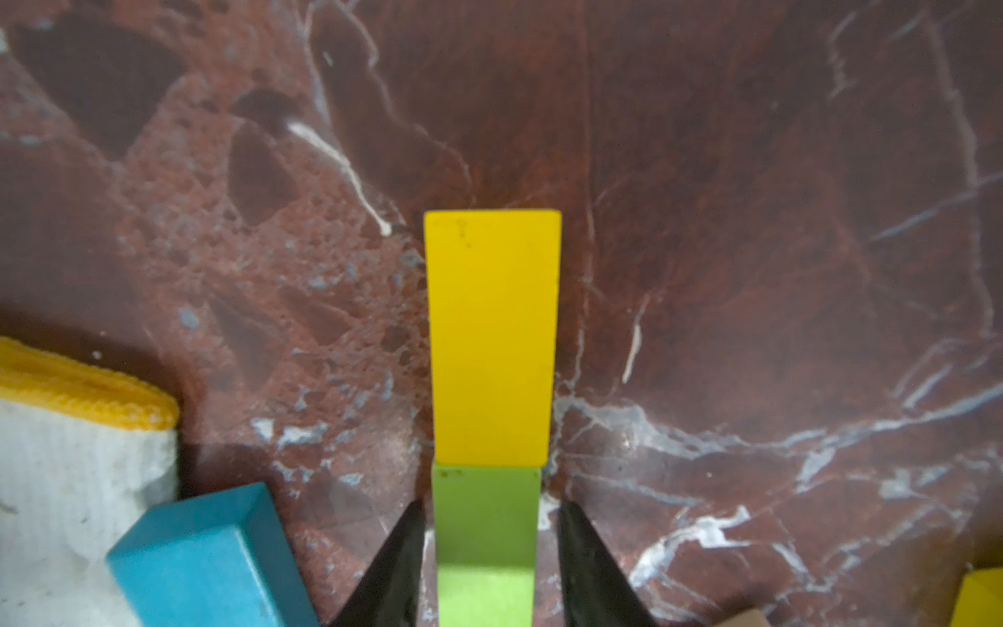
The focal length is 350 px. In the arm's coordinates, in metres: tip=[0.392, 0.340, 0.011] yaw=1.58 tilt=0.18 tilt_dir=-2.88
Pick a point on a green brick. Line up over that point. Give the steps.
Green brick: at (486, 501)
Going straight down, the gripper lands at: (492, 515)
Offset right in the image ≈ -0.001 m
Offset up in the image ≈ 0.016 m
Image right, in the arm's axes = (cos(yaw), sin(yaw)) = (cos(1.58), sin(1.58)) = (-0.009, 1.000)
Image up, in the arm's axes = (-sin(yaw), cos(yaw)) = (-1.000, -0.009)
Move = offset right × image right + offset up × image up = -0.001 × (-0.009, 1.000) + 0.016 × (-1.000, -0.009) = (-0.016, -0.001) m
Goal = tip + move = (0.392, 0.340) + (-0.016, -0.001) = (0.376, 0.339) m
Distance to move = √((-0.016)² + (-0.001)²) = 0.016 m
Already lined up (within 0.02 m)? 0.016 < 0.02, so yes
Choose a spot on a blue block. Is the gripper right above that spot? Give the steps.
Blue block: at (203, 565)
Going straight down, the gripper lands at: (492, 515)
Offset right in the image ≈ -0.068 m
Offset up in the image ≈ -0.002 m
Image right, in the arm's axes = (cos(yaw), sin(yaw)) = (cos(1.58), sin(1.58)) = (-0.009, 1.000)
Image up, in the arm's axes = (-sin(yaw), cos(yaw)) = (-1.000, -0.009)
Move = offset right × image right + offset up × image up = -0.068 × (-0.009, 1.000) + (-0.002) × (-1.000, -0.009) = (0.003, -0.068) m
Goal = tip + move = (0.392, 0.340) + (0.003, -0.068) = (0.395, 0.272) m
Distance to move = √(0.003² + (-0.068)²) = 0.068 m
Lined up (within 0.02 m)? 0.068 ≥ 0.02, so no
